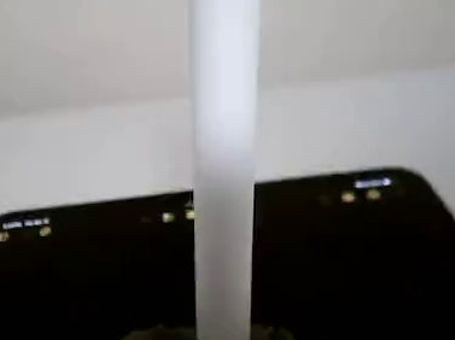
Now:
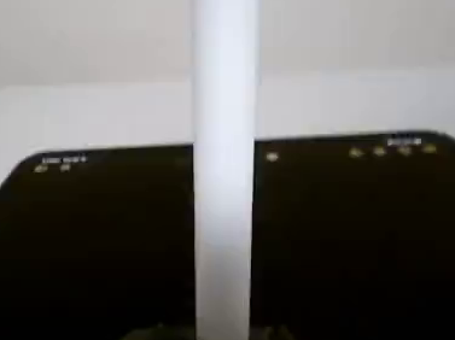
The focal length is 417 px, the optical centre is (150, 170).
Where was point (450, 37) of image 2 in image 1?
[422, 50]
